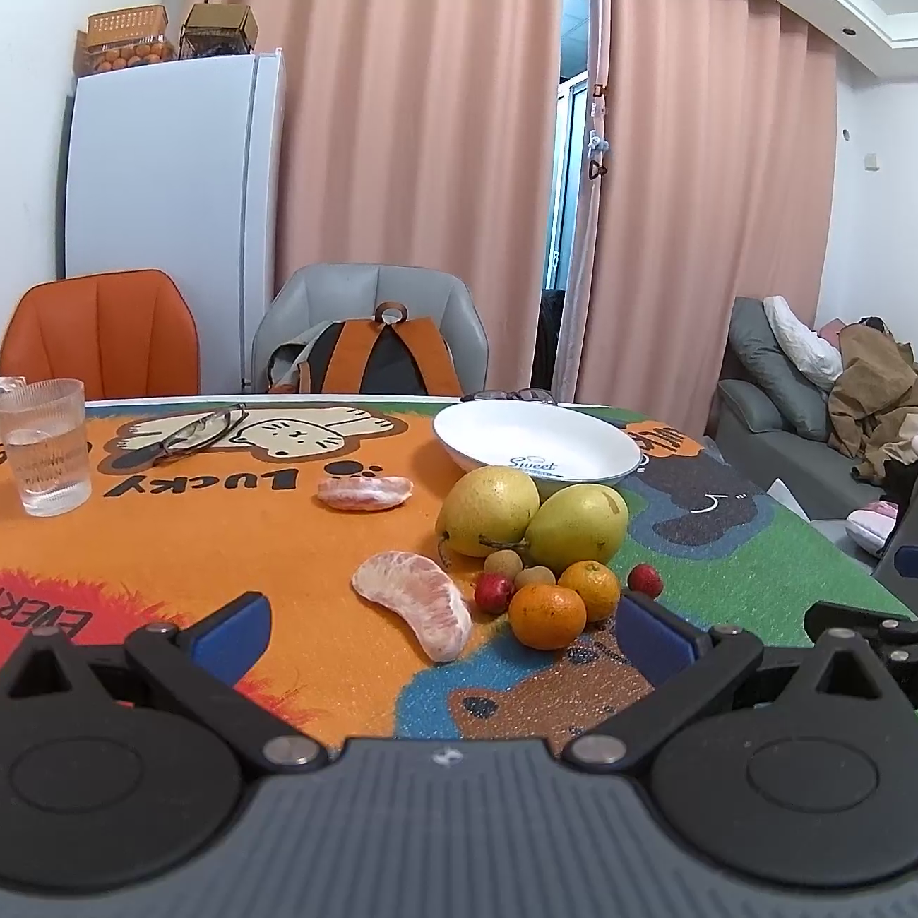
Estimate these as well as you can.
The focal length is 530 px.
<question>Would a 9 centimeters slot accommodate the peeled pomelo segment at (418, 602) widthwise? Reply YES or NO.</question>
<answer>YES</answer>
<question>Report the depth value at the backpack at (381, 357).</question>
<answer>93.3 centimeters</answer>
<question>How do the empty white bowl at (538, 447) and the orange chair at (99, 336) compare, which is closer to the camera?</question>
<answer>The empty white bowl</answer>
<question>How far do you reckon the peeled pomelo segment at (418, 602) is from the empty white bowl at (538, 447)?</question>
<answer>29.5 centimeters</answer>
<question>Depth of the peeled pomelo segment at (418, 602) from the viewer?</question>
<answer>29.5 centimeters</answer>
